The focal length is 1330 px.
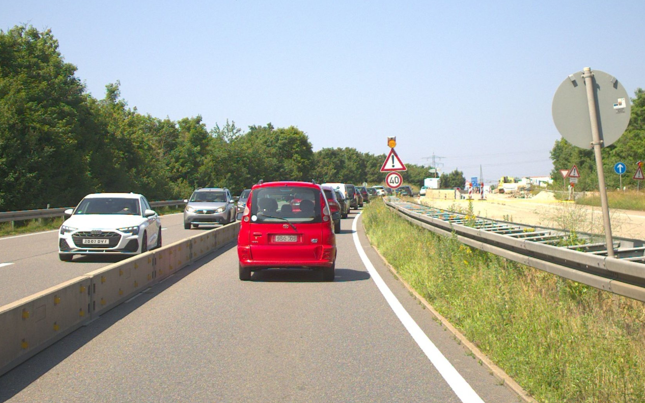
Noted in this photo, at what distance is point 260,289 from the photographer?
20.1 metres

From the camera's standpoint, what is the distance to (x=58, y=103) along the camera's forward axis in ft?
198

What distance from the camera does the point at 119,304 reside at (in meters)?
15.7

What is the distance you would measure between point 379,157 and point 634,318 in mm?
47134

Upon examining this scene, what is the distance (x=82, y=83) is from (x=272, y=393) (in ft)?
207

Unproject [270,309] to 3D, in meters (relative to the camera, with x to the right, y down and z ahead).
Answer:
(-0.66, 1.37, 17.11)

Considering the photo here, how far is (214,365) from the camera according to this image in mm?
11599

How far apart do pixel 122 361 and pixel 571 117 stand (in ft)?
15.5

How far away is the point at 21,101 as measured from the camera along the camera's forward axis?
181 ft

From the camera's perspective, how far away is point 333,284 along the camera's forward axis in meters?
21.6

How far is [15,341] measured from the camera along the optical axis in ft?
35.0

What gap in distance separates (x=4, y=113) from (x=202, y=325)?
40443 millimetres

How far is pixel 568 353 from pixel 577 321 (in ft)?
3.18

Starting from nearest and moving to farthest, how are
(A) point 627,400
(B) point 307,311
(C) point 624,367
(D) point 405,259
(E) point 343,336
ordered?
(A) point 627,400
(C) point 624,367
(E) point 343,336
(B) point 307,311
(D) point 405,259

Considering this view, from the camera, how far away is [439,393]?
10.2 meters

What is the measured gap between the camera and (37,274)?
23491mm

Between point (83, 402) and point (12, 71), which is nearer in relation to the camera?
point (83, 402)

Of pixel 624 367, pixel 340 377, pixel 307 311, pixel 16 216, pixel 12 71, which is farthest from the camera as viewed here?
pixel 12 71

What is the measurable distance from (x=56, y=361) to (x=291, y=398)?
9.12 feet

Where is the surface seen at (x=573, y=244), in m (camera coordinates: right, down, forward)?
(2.75, 0.47, 14.63)

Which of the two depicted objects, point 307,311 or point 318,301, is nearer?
point 307,311

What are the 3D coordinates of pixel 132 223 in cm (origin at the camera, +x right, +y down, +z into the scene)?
(-408, 48, 2865)

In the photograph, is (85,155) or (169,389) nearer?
(169,389)
